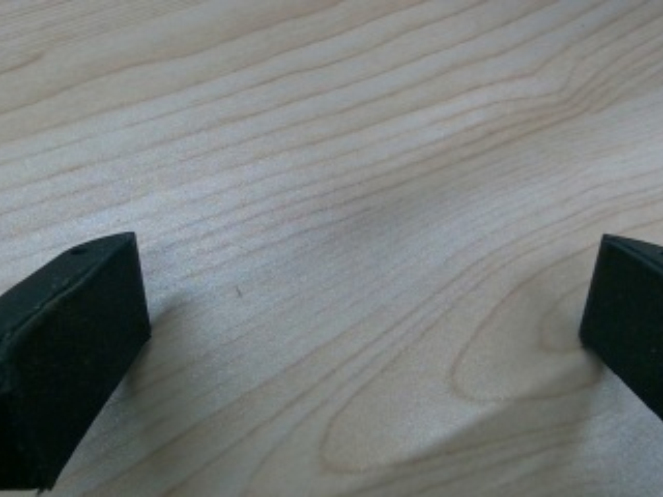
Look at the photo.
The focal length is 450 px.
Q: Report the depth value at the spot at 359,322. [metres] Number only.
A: 0.097
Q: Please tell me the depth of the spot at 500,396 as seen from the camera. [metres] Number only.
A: 0.091
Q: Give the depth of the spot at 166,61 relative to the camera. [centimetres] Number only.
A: 12.6
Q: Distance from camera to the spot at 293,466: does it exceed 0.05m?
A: Yes.
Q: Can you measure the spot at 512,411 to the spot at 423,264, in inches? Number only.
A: 1.4
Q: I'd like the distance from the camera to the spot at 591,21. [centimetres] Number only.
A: 13.5
